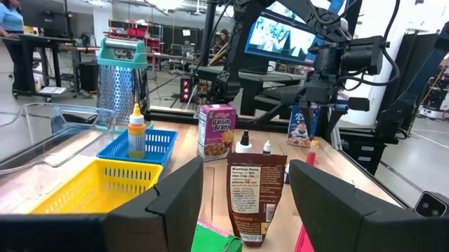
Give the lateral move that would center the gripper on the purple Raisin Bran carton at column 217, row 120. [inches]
1.3 in left or so.
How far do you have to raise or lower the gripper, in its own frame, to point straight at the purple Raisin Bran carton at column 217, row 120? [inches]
Shift 4.4 in down.
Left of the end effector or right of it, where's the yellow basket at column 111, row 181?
Left for the yellow basket at column 111, row 181.
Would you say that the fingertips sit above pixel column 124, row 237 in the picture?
Yes.
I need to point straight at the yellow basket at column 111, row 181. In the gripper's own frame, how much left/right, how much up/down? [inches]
Go 7.7 in left and 5.9 in down.
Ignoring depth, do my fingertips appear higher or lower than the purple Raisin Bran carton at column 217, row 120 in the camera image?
In the camera image, the fingertips appear lower than the purple Raisin Bran carton at column 217, row 120.
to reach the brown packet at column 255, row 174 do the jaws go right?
Yes.
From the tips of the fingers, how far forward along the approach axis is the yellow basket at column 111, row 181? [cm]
Estimated 21.5 cm.
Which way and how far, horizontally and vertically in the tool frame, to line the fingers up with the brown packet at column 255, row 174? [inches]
It's 1.0 in right and 3.9 in down.
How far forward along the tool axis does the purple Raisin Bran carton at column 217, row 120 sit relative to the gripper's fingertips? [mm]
416 mm along the approach axis.
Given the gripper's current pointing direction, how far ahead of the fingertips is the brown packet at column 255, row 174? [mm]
About 157 mm along the axis.
